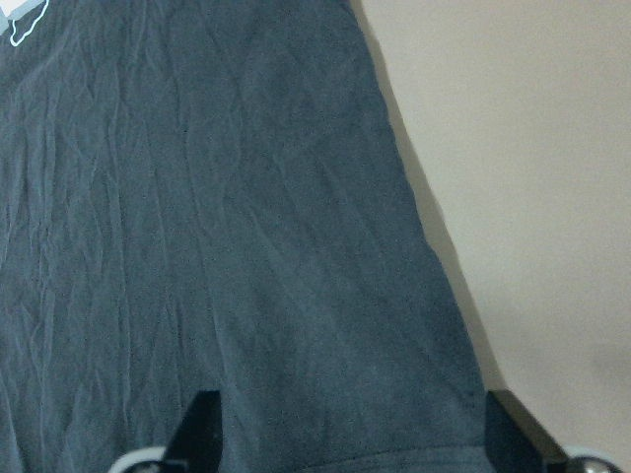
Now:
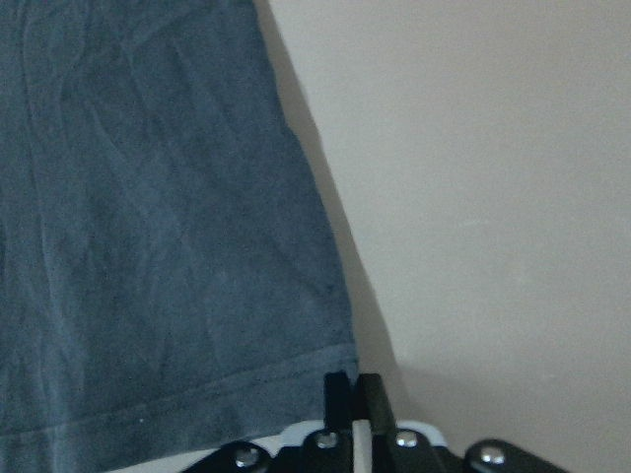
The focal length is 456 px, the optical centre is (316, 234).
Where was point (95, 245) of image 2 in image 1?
[260, 331]
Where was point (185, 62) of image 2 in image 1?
[333, 178]
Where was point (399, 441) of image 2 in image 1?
on the gripper
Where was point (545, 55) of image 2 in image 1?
out of view
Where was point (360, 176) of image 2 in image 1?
[495, 296]
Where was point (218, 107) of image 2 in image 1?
[364, 223]
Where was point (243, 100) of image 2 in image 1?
[386, 218]
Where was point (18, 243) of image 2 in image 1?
[193, 321]
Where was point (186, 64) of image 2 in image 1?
[334, 180]
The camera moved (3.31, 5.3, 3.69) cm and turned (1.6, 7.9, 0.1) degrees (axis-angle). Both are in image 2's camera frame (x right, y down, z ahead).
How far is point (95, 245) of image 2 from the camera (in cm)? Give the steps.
Match in image 1: (260, 331)
Lens distortion: small
Without the rotation = (260, 331) rotated by (-1.6, -7.9, -0.1) degrees = (194, 347)
Shift in y = 347 - 245 = 102 px
Pixels from centre = 347 - 234 = 113 px
Depth = (focal length * move down - pixels from centre * move ahead) / shift = (456 * 5.3 - 113 * 3.69) / 102 = (2416.8 - 416.97) / 102 = 1999.83 / 102 = 19.6 cm
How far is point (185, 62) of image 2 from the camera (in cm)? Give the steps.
Match in image 1: (333, 178)
Lens distortion: small
Without the rotation = (333, 178) rotated by (-1.6, -7.9, -0.1) degrees = (270, 191)
Shift in y = 191 - 62 = 129 px
Pixels from centre = 191 - 234 = -43 px
Depth = (focal length * move down - pixels from centre * move ahead) / shift = (456 * 5.3 - (-43) * 3.69) / 129 = (2416.8 - (-158.67)) / 129 = 2575.47 / 129 = 20.0 cm
